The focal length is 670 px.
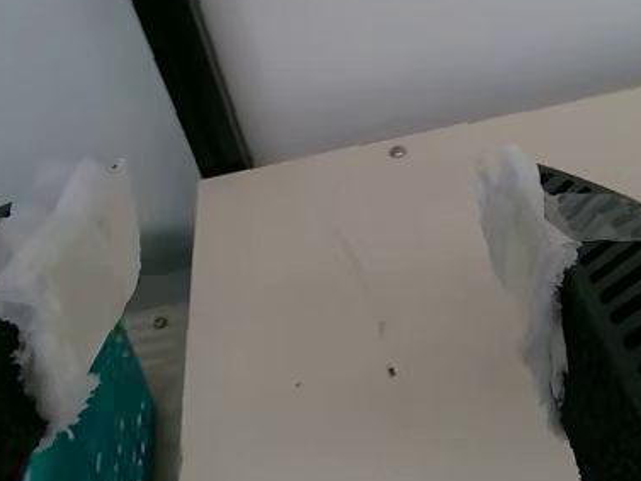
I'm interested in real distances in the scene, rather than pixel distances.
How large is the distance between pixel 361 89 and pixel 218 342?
0.872 feet

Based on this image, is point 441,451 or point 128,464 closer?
point 441,451

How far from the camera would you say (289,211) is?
1.721 ft

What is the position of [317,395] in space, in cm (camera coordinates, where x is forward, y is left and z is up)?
(41.0, 0.1, -9.2)

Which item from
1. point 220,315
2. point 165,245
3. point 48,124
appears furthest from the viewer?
point 165,245

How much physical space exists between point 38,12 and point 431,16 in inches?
12.33

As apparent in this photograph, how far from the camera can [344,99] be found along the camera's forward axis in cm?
59.4

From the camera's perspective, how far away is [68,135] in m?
0.596

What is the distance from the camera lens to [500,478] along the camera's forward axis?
0.356m

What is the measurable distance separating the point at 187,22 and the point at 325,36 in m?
0.125

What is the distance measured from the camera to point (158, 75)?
22.01 inches

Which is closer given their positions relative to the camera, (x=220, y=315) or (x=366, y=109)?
(x=220, y=315)

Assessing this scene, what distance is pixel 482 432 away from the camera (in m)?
0.374

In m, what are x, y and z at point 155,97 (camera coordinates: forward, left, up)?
(0.575, 0.143, 0.124)

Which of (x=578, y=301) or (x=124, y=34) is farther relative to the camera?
(x=124, y=34)

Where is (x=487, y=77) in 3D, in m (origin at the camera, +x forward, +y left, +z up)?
(0.588, -0.152, 0.149)

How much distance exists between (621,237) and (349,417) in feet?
1.044

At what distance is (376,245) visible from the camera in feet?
1.584

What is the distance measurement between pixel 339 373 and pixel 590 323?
34.0 centimetres

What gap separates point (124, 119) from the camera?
589mm

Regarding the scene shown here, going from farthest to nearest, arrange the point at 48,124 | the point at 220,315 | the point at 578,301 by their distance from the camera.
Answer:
the point at 48,124 → the point at 220,315 → the point at 578,301

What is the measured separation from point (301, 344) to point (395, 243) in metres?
0.102

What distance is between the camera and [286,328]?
44.7 cm
